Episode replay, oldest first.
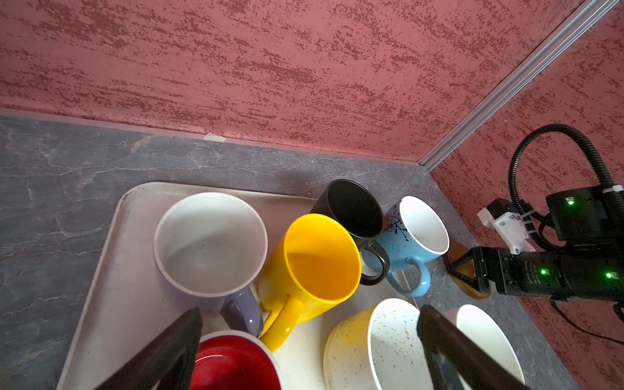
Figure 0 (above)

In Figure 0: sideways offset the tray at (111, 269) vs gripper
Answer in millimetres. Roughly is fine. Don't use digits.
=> left one hundred eighty-six millimetres
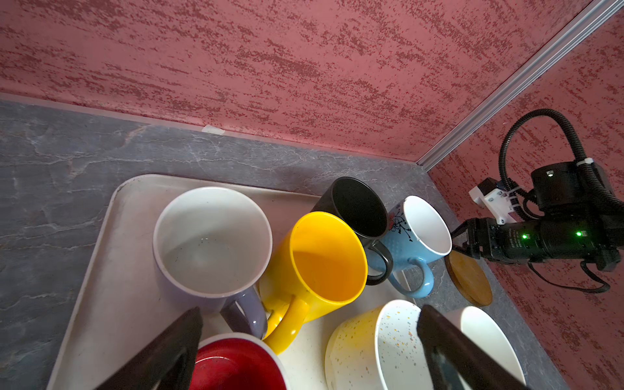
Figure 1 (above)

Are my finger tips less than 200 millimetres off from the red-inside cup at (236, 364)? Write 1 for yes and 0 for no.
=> 1
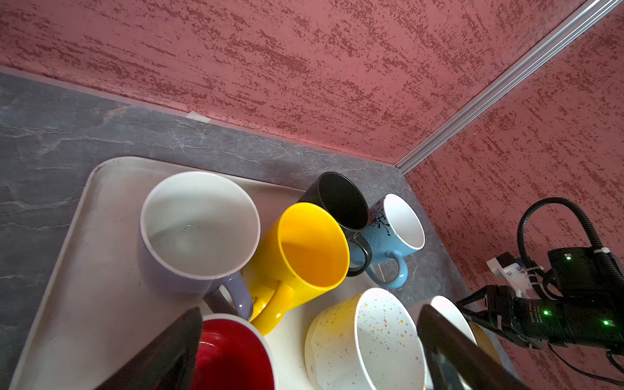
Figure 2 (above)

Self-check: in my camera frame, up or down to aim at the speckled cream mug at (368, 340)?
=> down
